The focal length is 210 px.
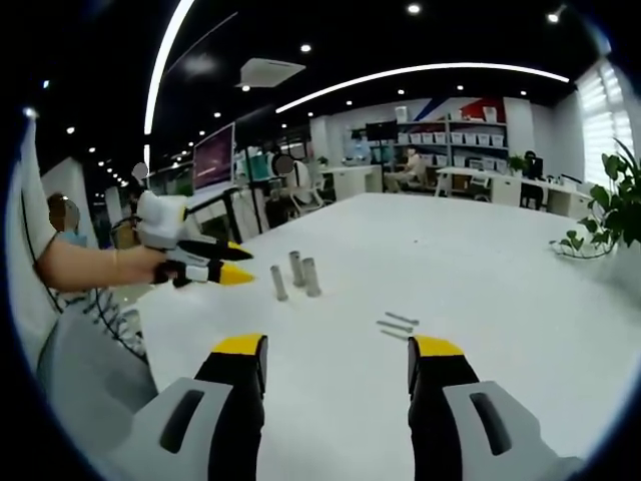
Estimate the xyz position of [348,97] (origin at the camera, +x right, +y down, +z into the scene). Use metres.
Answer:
(0.512, -4.240, 5.053)

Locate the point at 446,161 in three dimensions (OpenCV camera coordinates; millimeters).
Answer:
(2823, -2027, 4350)

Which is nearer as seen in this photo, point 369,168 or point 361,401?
point 361,401

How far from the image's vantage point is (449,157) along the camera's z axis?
424.1cm

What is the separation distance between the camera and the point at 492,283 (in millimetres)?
301

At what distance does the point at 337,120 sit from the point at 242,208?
519.5cm

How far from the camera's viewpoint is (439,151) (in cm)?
437.9

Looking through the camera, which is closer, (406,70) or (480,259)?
(480,259)

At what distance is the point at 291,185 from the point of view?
238.9cm

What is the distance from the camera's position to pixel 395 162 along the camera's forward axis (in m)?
4.67

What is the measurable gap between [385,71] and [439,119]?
1973 millimetres

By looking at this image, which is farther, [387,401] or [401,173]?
[401,173]

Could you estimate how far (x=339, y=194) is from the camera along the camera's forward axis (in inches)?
148.88

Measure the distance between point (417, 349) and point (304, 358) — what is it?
0.19 m

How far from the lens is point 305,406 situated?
172 mm

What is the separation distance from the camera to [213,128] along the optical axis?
13.807ft

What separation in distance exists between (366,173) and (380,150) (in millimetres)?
537

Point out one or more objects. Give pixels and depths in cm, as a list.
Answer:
- bench (480,280): 31.9 cm
